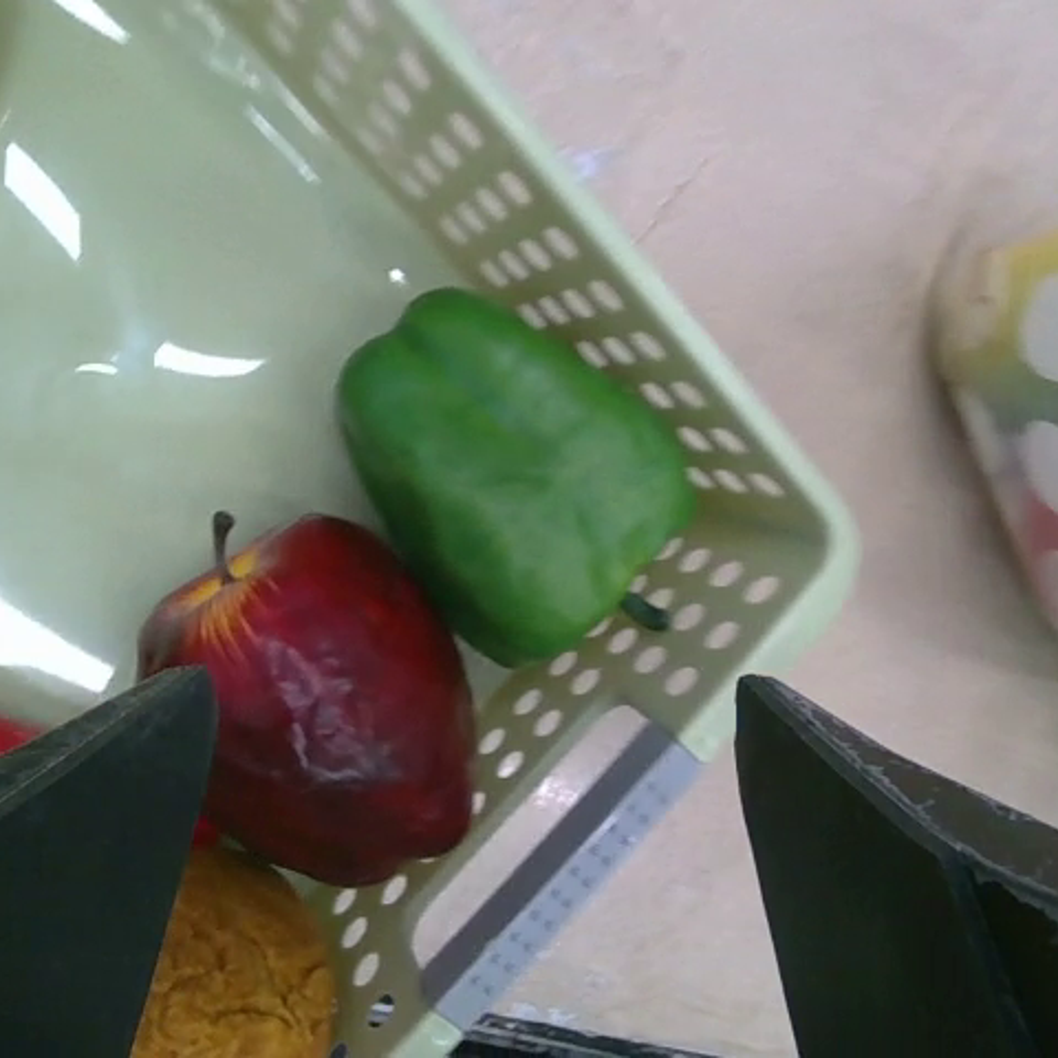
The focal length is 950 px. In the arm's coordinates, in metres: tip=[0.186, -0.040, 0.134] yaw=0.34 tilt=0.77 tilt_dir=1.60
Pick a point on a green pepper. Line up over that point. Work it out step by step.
Green pepper: pixel (523, 468)
Going straight down, the gripper lands at: (395, 606)
Error right in the image: about 0.027 m
Error up in the image: about 0.032 m
Image right, in the arm's axes = (cos(yaw), sin(yaw)) = (cos(0.34), sin(0.34)) = (0.943, 0.333)
Image up, in the arm's axes = (-sin(yaw), cos(yaw)) = (-0.333, 0.943)
Move = error right * image right + error up * image up = 0.027 * (0.943, 0.333) + 0.032 * (-0.333, 0.943) = (0.015, 0.039) m
Target = tip + move = (0.186, -0.040) + (0.015, 0.039) = (0.201, -0.001) m
Length of the move = sqrt(0.015^2 + 0.039^2) = 0.042 m
Lined up to begin with (within 0.02 m)? 0.042 >= 0.02, so no
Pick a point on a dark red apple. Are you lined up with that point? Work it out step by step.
Dark red apple: pixel (309, 627)
Going straight down, the gripper lands at: (395, 606)
Error right in the image: about -0.020 m
Error up in the image: about -0.002 m
Image right, in the arm's axes = (cos(yaw), sin(yaw)) = (cos(0.34), sin(0.34)) = (0.943, 0.333)
Image up, in the arm's axes = (-sin(yaw), cos(yaw)) = (-0.333, 0.943)
Move = error right * image right + error up * image up = -0.020 * (0.943, 0.333) + (-0.002) * (-0.333, 0.943) = (-0.018, -0.009) m
Target = tip + move = (0.186, -0.040) + (-0.018, -0.009) = (0.168, -0.049) m
Length of the move = sqrt((-0.018)^2 + (-0.009)^2) = 0.02012 m
Lined up (within 0.02 m)? 0.02012 >= 0.02, so no
